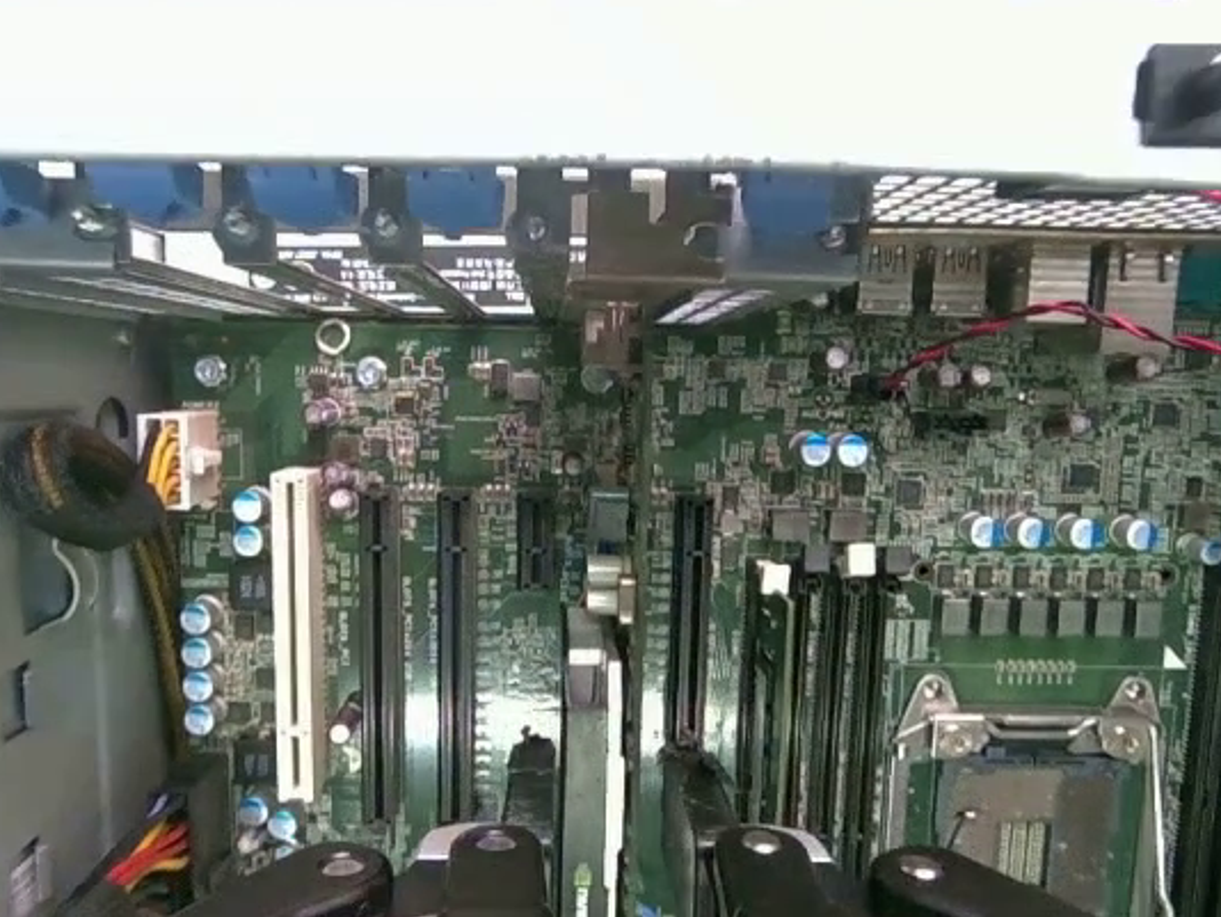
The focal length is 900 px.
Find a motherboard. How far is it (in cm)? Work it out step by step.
Pixel: (872, 575)
Edges: (190, 686), (1208, 620)
Apparent span = √((1208 − 190)² + (686 − 620)²) = 1020 px
Real span ≈ 27.3 cm
Depth = focal length × real span / apparent span = 900 × 27.3 / 1020 = 24.1 cm
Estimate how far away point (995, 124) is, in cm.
8.2
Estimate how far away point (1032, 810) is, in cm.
24.7
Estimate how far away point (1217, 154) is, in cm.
8.4
